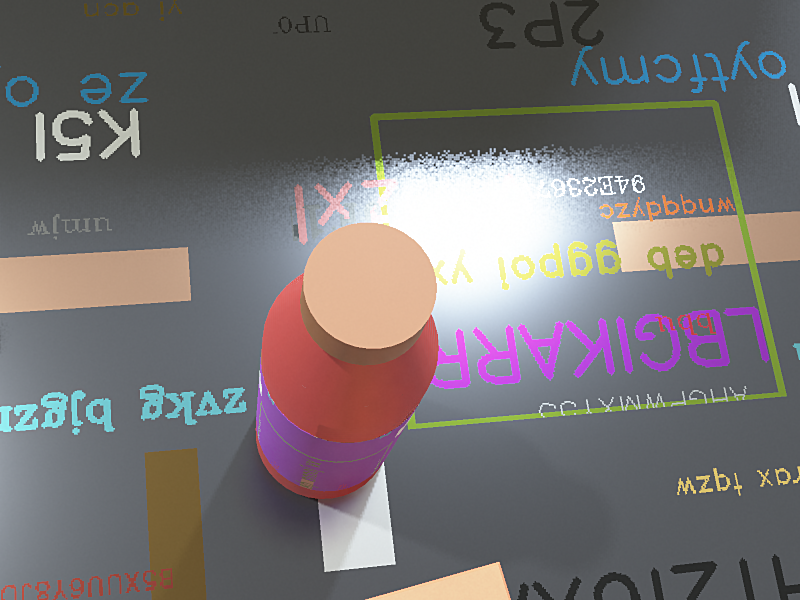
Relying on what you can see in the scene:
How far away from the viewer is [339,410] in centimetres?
28.1

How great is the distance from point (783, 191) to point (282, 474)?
227 millimetres

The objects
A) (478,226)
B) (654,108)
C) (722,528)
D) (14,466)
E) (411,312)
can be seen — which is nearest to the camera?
(411,312)

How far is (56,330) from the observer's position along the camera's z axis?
0.390 meters

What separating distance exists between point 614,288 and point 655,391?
4.1 cm

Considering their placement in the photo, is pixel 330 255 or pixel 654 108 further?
pixel 654 108

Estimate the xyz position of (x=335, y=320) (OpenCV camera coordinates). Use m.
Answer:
(-0.014, 0.004, 0.250)

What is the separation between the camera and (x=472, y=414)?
0.400m

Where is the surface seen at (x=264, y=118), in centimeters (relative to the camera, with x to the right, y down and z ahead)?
(-5.1, -6.8, 42.7)

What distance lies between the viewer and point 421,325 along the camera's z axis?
0.253m

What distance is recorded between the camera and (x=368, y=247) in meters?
0.257

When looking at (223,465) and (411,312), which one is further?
(223,465)

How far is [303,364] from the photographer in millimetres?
275

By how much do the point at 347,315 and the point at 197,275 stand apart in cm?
16.4

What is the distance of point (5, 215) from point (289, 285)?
155mm

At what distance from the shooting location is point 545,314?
416 mm

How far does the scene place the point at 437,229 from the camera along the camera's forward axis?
1.383 ft

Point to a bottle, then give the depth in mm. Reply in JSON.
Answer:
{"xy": [346, 360], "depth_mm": 260}
